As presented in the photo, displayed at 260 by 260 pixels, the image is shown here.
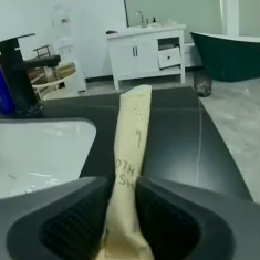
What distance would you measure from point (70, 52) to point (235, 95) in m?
2.26

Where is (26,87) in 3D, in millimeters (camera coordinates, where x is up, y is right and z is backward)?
(92, -244, -344)

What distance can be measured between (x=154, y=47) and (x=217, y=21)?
130.5 cm

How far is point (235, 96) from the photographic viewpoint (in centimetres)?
175.1

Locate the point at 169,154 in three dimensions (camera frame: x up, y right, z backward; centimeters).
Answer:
(-3.2, 5.1, -21.7)

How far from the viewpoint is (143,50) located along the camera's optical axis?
76.77 inches

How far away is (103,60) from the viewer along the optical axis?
2563mm

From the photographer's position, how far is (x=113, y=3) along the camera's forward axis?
80.80 inches

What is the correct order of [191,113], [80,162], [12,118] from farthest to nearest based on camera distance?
[12,118] → [191,113] → [80,162]

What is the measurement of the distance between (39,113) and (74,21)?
2.55 m

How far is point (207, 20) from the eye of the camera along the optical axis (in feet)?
7.04

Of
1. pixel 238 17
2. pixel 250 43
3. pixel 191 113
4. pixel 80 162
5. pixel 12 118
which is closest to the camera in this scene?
pixel 80 162

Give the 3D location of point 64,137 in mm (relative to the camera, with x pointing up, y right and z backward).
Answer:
(-16, -114, -283)

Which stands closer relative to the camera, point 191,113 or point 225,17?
point 191,113

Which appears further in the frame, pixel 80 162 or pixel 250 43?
pixel 250 43

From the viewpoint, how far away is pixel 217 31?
2.24m

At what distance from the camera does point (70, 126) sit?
0.31 metres

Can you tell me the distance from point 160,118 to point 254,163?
3.839 feet

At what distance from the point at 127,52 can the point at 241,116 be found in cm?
151.2

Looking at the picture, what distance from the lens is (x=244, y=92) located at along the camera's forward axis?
1.79m

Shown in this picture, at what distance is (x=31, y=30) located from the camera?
7.520ft

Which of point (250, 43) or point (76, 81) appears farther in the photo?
point (76, 81)

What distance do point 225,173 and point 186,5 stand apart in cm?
278.0
